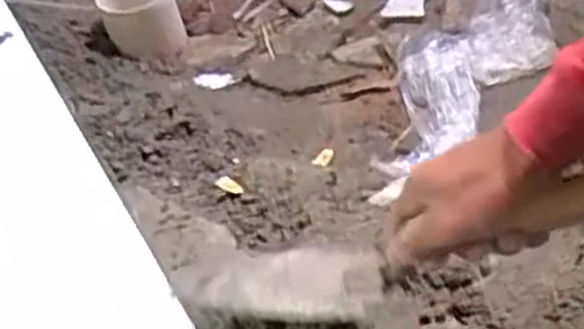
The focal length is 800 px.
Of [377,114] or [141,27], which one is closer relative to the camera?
[377,114]

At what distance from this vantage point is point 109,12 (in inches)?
41.79

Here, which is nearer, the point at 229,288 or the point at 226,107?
the point at 229,288

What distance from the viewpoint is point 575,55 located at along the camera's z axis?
0.450 meters

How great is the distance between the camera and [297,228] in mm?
718

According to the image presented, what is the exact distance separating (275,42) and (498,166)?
61.8 centimetres

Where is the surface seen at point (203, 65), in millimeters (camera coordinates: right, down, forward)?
(-110, -127, 1057)

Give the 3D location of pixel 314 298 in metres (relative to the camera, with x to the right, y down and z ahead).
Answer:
(0.016, 0.092, 0.553)

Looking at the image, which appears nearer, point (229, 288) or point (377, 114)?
point (229, 288)

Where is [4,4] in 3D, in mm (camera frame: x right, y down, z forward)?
(-366, -206, 1102)

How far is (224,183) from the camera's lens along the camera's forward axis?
0.767 meters

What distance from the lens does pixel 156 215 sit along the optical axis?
2.407ft

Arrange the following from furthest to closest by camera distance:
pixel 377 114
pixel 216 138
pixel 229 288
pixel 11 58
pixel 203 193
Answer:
pixel 11 58 → pixel 377 114 → pixel 216 138 → pixel 203 193 → pixel 229 288

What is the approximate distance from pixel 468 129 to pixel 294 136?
19.7 cm

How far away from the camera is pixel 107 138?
2.769 feet

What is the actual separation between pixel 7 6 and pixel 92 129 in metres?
0.333

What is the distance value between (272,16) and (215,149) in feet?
1.112

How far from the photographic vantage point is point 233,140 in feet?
2.756

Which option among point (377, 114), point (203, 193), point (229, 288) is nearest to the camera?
point (229, 288)

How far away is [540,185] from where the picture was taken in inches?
19.59

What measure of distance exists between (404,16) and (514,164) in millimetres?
591

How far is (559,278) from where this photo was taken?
640 mm
